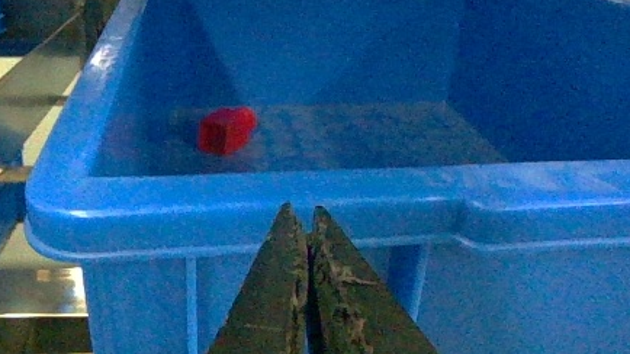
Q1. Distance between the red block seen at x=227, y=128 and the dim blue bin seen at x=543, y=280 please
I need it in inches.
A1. 14.8 in

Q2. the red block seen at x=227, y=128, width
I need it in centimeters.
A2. 5.2 cm

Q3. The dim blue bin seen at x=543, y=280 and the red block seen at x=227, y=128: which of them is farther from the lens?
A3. the red block

